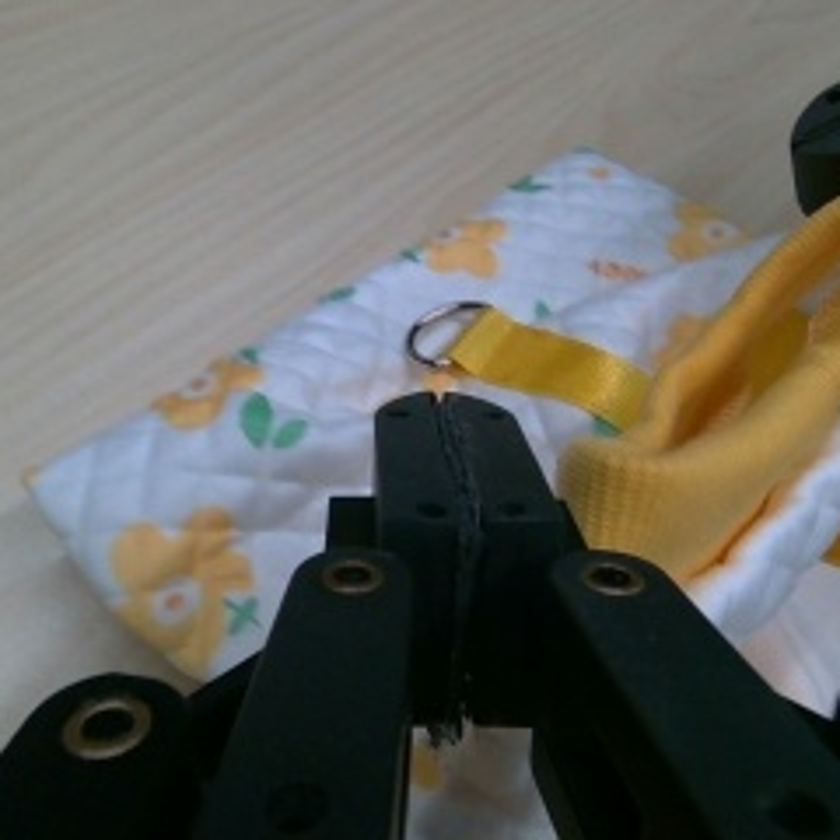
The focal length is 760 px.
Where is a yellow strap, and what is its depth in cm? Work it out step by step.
Position in the image: (519, 358)
Edges: (539, 393), (560, 338)
Span in the image = √((560 - 539)² + (393 - 338)²) = 59 px
Physical span ≈ 1.4 cm
Depth = focal length × physical span / span in the image = 760 × 1.4 / 59 = 18.0 cm
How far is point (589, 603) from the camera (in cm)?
6.7
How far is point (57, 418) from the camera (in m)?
0.19
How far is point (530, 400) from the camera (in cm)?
16.9
